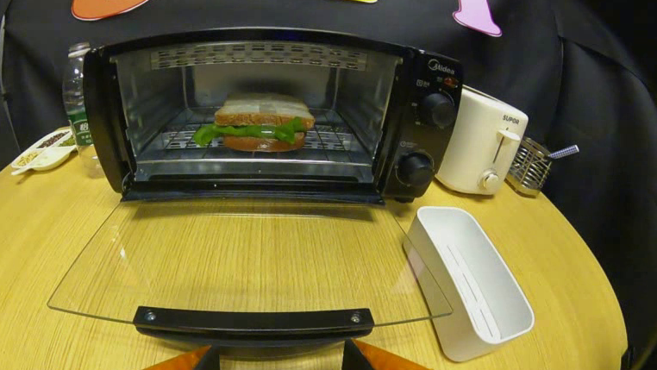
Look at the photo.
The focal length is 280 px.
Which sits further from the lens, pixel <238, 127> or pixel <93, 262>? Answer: Pixel <238, 127>
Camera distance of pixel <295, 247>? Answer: 22.6 centimeters
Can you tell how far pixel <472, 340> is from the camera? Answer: 13.2 centimeters
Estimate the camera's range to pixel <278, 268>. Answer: 20.3 centimeters
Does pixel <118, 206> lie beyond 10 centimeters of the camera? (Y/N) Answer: Y
